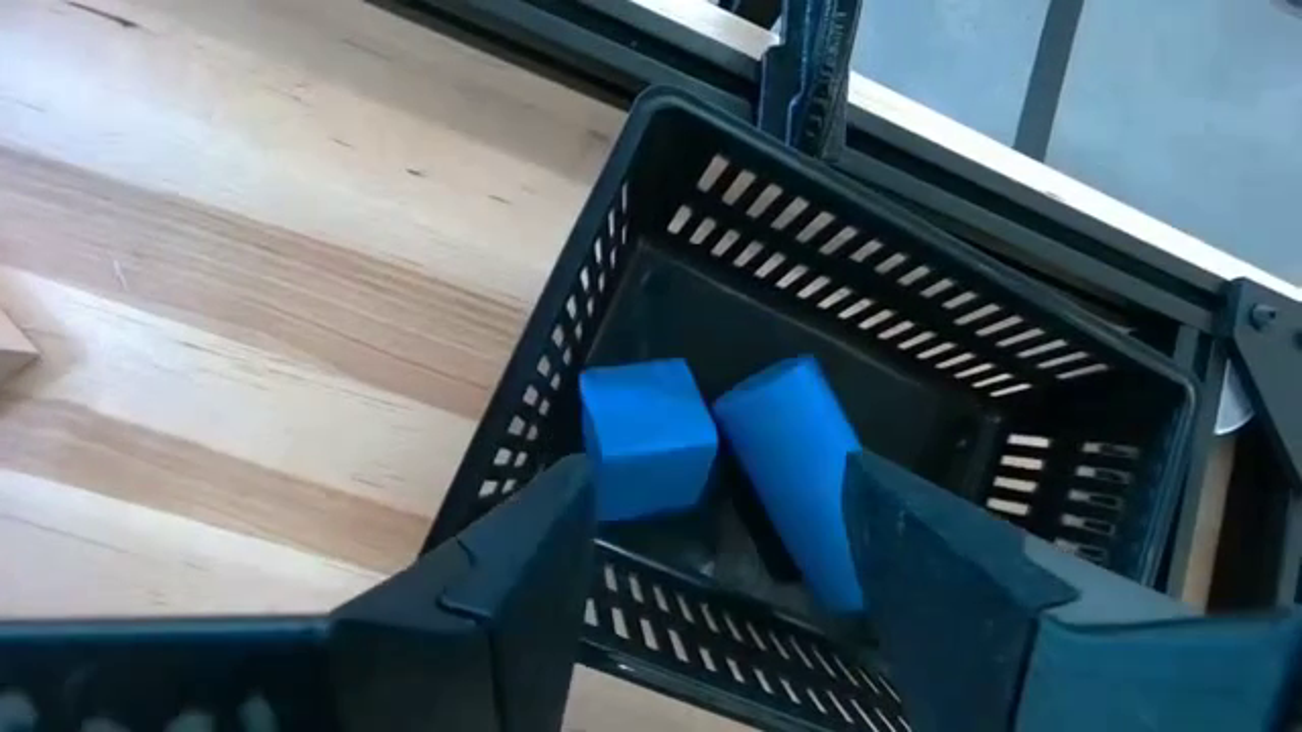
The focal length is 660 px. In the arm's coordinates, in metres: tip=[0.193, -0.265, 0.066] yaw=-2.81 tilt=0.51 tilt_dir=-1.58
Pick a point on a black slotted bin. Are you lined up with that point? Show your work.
Black slotted bin: at (1018, 440)
Where the gripper would land: (666, 468)
Error right in the picture ≈ 0.114 m
Error up in the picture ≈ 0.007 m
Picture right, in the arm's axes = (cos(yaw), sin(yaw)) = (cos(-2.81), sin(-2.81)) = (-0.946, -0.326)
Picture up, in the arm's axes = (-sin(yaw), cos(yaw)) = (0.326, -0.946)
Move = error right * picture right + error up * picture up = 0.114 * (-0.946, -0.326) + 0.007 * (0.326, -0.946) = (-0.106, -0.044) m
Target = tip + move = (0.193, -0.265) + (-0.106, -0.044) = (0.087, -0.309) m
Distance to move = sqrt((-0.106)^2 + (-0.044)^2) = 0.115 m
Lined up (within 0.02 m)? 0.115 >= 0.02, so no
